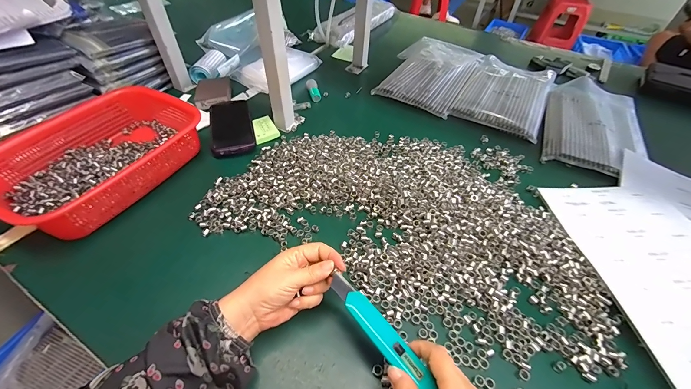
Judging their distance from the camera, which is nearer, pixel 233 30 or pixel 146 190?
pixel 146 190

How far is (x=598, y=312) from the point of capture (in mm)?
374

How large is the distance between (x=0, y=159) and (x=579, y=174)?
3.168 ft

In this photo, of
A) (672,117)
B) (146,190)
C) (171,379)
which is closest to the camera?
(171,379)

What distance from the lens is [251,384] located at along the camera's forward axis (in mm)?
315

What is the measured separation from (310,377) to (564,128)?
0.684m

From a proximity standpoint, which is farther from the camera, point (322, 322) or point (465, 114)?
point (465, 114)

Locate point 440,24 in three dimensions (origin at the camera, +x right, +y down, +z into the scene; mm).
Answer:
(341, -608, 1073)

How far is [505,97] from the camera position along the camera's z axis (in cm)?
70.6

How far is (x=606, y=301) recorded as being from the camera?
1.250 ft

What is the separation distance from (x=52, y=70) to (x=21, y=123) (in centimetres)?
10.7

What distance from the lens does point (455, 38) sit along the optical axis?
1.057 metres

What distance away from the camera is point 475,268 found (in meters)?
0.407

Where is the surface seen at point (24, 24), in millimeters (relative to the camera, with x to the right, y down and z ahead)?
(-534, -282, 500)

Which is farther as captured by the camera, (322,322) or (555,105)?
(555,105)

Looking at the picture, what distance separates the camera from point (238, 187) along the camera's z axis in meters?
0.488

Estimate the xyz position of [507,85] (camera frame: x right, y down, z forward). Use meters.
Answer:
(0.401, -0.270, 0.744)

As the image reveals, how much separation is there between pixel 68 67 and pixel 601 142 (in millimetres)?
1038

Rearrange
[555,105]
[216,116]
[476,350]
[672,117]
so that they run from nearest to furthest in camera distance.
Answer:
[476,350] → [216,116] → [555,105] → [672,117]

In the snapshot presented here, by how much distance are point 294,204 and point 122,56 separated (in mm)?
485

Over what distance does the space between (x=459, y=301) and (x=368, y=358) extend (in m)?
0.134

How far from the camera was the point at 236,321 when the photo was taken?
296 mm

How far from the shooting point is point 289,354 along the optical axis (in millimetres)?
336
